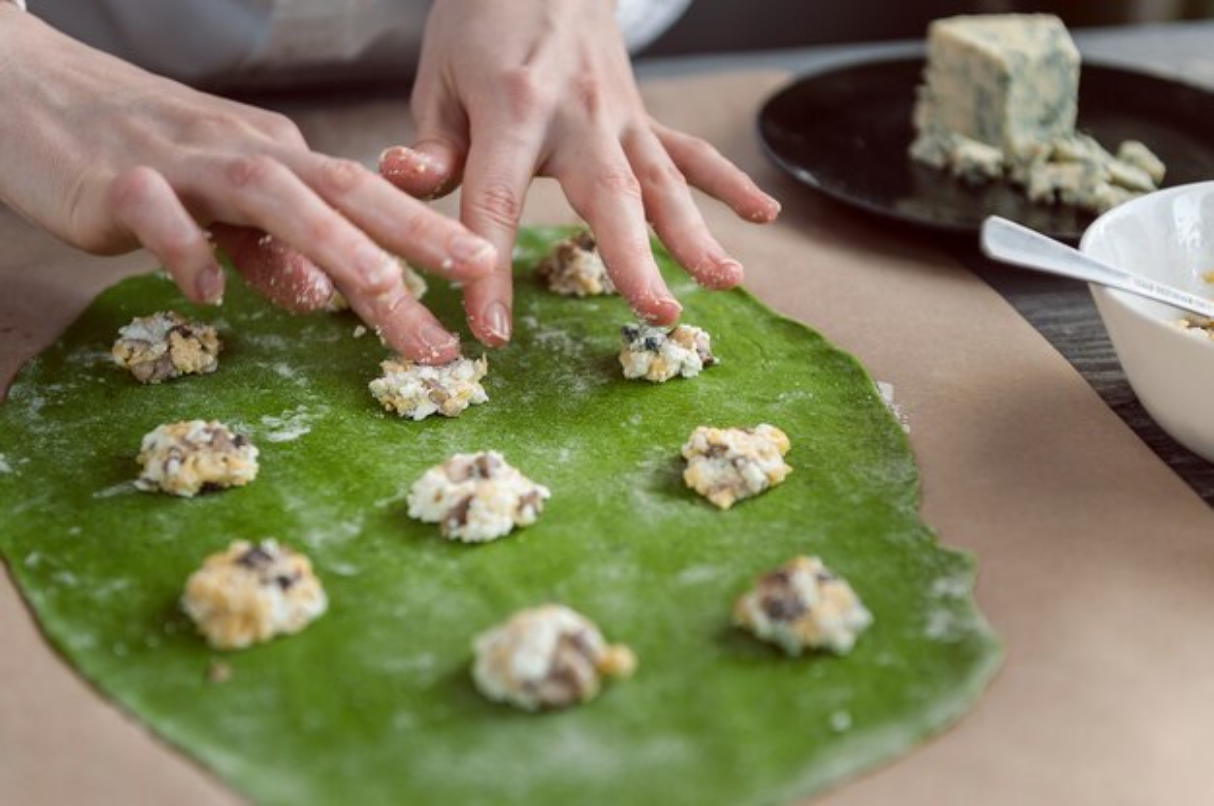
Let me know the depth of the blue cheese wedge at <1019, 113>. Reply in plain English.
Answer:
Its depth is about 83.5 centimetres.
Find which of the surface at <991, 55> and the ravioli filling dollop at <547, 659> lies farther from the camera. Reply in plain English.
Answer:
The surface at <991, 55>.
Taking 50 centimetres as the threshold, is the surface at <613, 223> beyond it from the camera? Yes or no?
Answer:
yes
What depth would a depth sensor at the camera report for the surface at <2, 646>? Reply in plain English.
Answer:
I'd estimate 57.5 centimetres.
